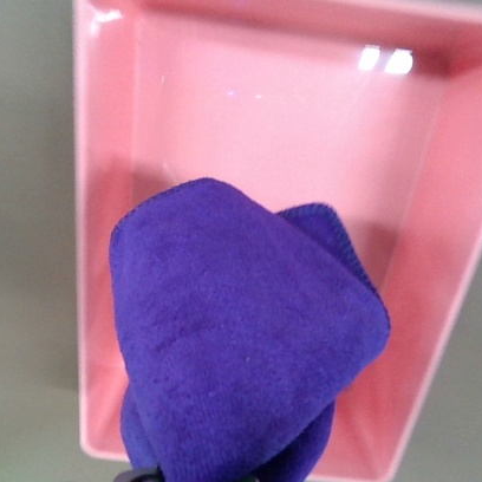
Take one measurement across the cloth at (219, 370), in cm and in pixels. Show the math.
True span ≈ 9.2 cm
Opposite edges: (128, 376), (372, 361)
Span in pixels = √((372 - 128)² + (376 - 361)²) = 244 px
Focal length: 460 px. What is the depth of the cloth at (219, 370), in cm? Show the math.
Distance from the camera = focal length × true span / span in pixels = 460 × 9.2 / 244 = 17.3 cm
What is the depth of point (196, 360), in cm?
15.6
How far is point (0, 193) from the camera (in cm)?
36.2
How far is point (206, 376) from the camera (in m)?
0.15
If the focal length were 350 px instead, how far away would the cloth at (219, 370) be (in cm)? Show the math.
Distance from the camera = focal length × true span / span in pixels = 350 × 9.2 / 244 = 13.2 cm
